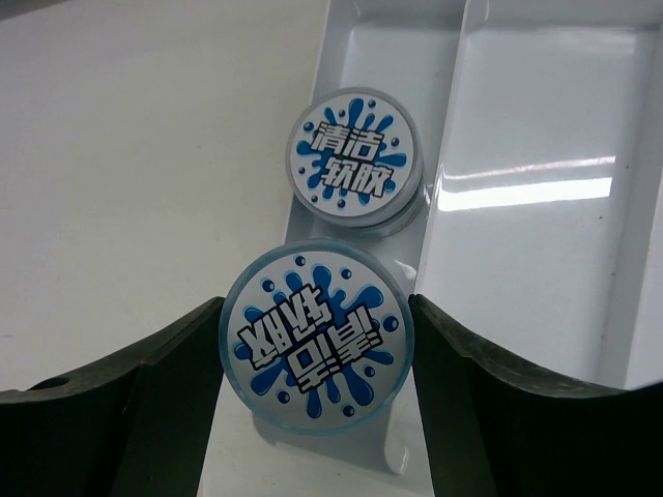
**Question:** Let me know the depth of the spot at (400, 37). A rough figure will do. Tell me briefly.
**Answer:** About 26 cm from the camera.

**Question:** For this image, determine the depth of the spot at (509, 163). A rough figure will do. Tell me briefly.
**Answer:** 23 cm.

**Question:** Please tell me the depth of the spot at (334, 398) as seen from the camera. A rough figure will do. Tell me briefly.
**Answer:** About 13 cm.

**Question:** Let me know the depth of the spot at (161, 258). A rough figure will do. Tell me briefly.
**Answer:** 29 cm.

